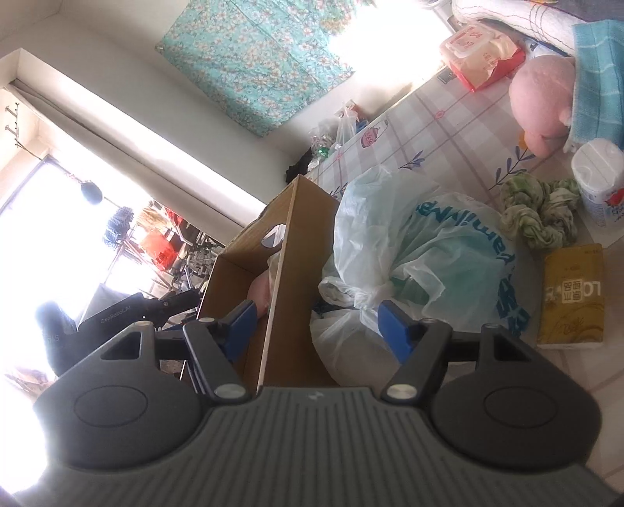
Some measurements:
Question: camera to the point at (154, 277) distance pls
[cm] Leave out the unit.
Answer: 261

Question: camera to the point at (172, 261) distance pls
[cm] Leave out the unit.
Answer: 228

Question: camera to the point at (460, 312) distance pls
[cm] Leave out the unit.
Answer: 19

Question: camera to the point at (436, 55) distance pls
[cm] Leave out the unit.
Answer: 143

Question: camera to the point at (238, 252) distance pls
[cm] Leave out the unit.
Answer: 63

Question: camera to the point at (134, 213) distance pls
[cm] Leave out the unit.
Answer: 252

